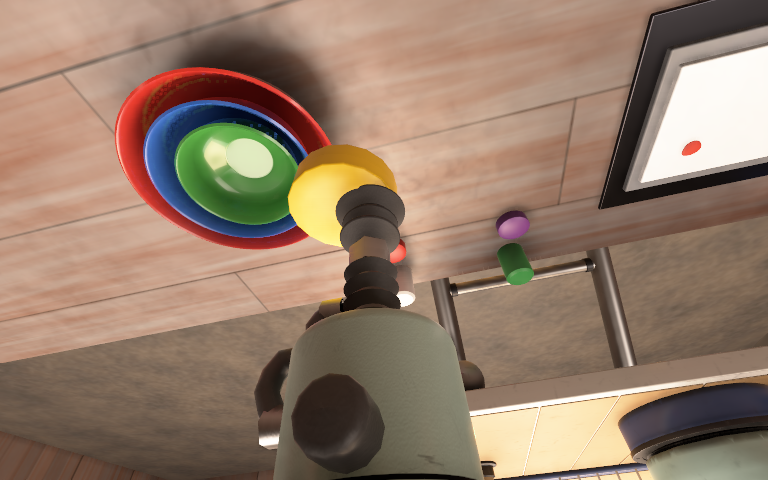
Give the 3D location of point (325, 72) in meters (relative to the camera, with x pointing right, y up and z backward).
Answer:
(-0.052, 0.149, -0.306)

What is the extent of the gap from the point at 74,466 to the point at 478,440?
4727mm

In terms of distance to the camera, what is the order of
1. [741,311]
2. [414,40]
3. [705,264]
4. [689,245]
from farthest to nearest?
[741,311] → [705,264] → [689,245] → [414,40]

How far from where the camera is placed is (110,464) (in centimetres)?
372.2

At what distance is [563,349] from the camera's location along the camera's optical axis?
8.020 ft

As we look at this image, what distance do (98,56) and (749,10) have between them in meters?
0.545

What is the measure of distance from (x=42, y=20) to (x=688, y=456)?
724mm

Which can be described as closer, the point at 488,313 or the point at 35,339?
the point at 35,339

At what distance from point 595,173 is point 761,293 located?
8.722 ft

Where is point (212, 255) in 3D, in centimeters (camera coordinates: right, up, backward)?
(-23.0, -2.1, -46.1)

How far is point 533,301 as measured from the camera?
1989mm

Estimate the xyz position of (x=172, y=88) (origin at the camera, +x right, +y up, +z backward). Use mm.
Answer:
(-174, 125, -283)

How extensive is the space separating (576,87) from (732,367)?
344 mm

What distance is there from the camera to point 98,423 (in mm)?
2911

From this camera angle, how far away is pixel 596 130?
1.191ft

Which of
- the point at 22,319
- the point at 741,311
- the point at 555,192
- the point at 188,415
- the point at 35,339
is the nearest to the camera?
the point at 555,192

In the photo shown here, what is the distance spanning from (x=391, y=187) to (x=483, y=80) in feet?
0.834

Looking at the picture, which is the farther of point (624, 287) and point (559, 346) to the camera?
point (559, 346)

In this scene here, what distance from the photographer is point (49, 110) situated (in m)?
0.316

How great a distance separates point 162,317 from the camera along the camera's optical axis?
555 millimetres

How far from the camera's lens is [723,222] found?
0.474 meters

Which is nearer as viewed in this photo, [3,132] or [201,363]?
[3,132]

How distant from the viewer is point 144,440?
327.9 cm
